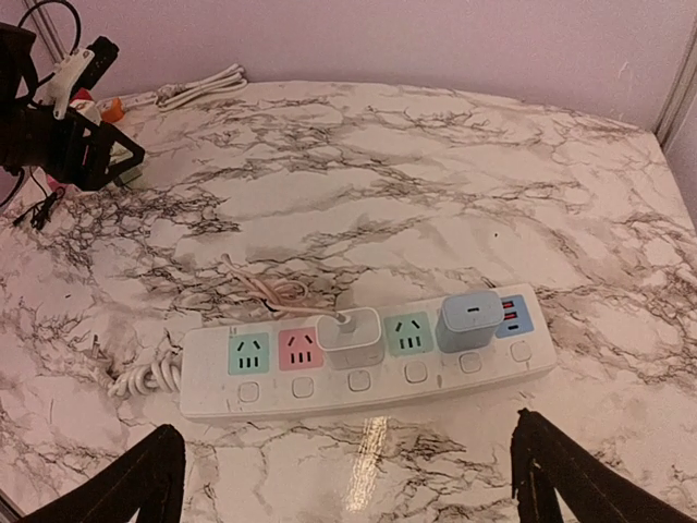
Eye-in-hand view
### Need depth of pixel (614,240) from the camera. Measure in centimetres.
33.7 cm

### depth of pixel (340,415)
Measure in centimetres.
27.8 cm

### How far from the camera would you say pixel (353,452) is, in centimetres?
26.0 cm

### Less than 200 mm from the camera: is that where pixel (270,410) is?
no

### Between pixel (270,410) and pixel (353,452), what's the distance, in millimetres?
71 mm

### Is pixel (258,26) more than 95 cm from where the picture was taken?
no

